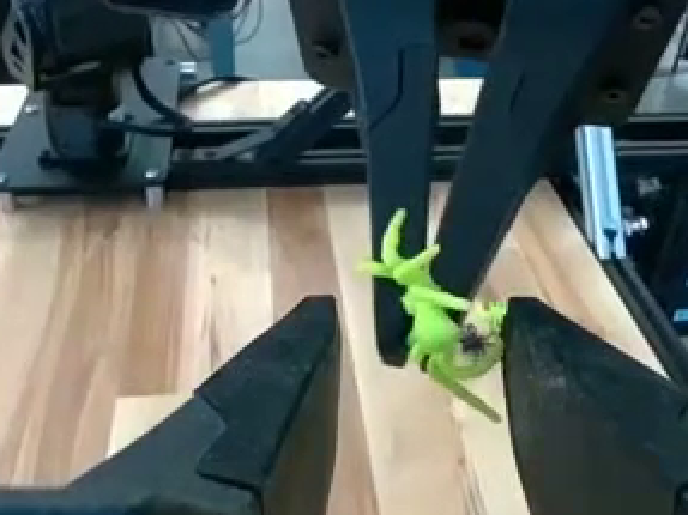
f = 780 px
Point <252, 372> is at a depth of 8.1 centimetres.
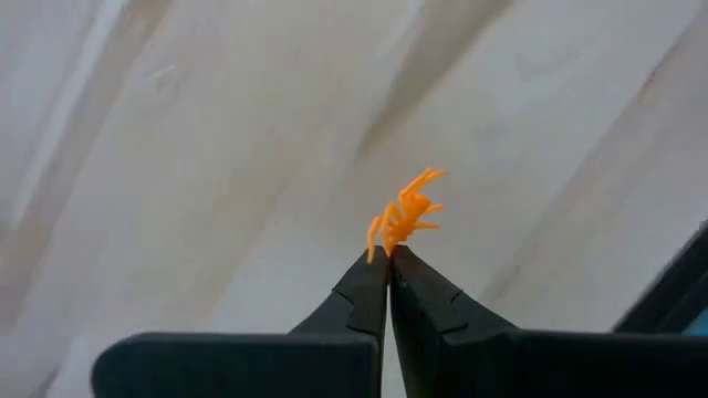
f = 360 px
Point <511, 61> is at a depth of 12.5 centimetres.
